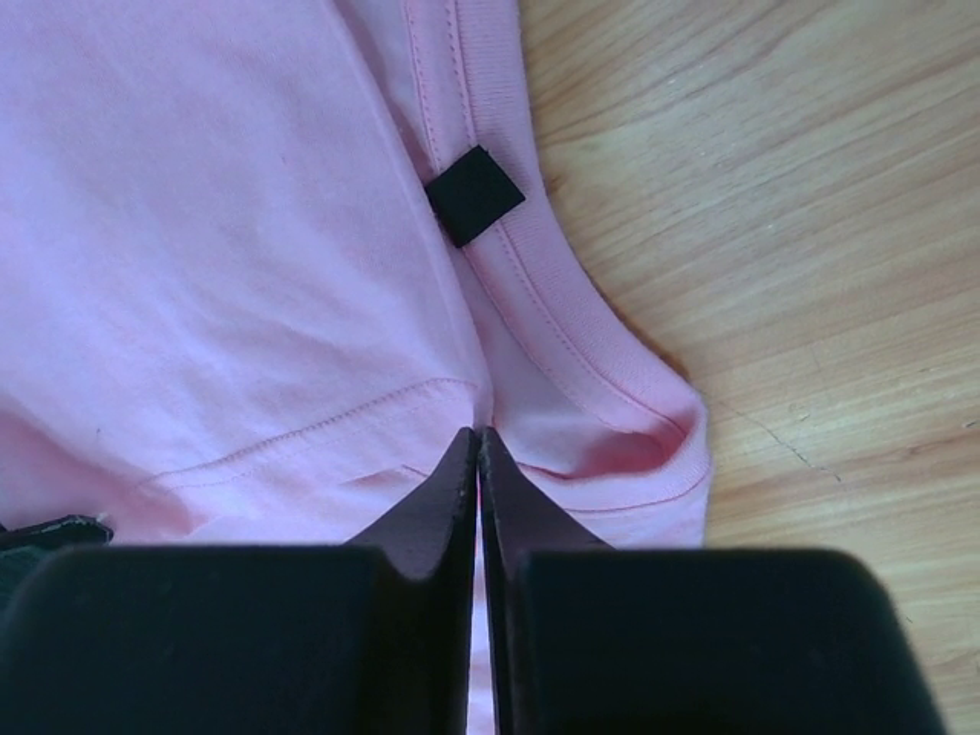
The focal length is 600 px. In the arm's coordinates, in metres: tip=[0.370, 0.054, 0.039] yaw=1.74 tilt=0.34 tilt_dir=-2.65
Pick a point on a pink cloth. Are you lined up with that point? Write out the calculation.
Pink cloth: pixel (506, 406)
Spot straight below the gripper: (485, 414)
Gap right in the image ≈ 0.006 m
Gap up in the image ≈ 0.002 m
Image right, in the arm's axes = (cos(yaw), sin(yaw)) = (cos(1.74), sin(1.74)) = (-0.168, 0.986)
Image up, in the arm's axes = (-sin(yaw), cos(yaw)) = (-0.986, -0.168)
Move = gap right × image right + gap up × image up = 0.006 × (-0.168, 0.986) + 0.002 × (-0.986, -0.168) = (-0.003, 0.006) m
New position = tip + move = (0.370, 0.054) + (-0.003, 0.006) = (0.367, 0.060) m
Distance to move = √((-0.003)² + 0.006²) = 0.007 m
Lined up (within 0.02 m)? 0.007 < 0.02, so yes
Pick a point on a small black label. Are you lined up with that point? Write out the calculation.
Small black label: pixel (475, 195)
Spot straight below the gripper: (485, 414)
Gap right in the image ≈ -0.001 m
Gap up in the image ≈ 0.059 m
Image right, in the arm's axes = (cos(yaw), sin(yaw)) = (cos(1.74), sin(1.74)) = (-0.168, 0.986)
Image up, in the arm's axes = (-sin(yaw), cos(yaw)) = (-0.986, -0.168)
Move = gap right × image right + gap up × image up = -0.001 × (-0.168, 0.986) + 0.059 × (-0.986, -0.168) = (-0.058, -0.011) m
New position = tip + move = (0.370, 0.054) + (-0.058, -0.011) = (0.312, 0.043) m
Distance to move = √((-0.058)² + (-0.011)²) = 0.059 m
Lined up (within 0.02 m)? 0.059 ≥ 0.02, so no
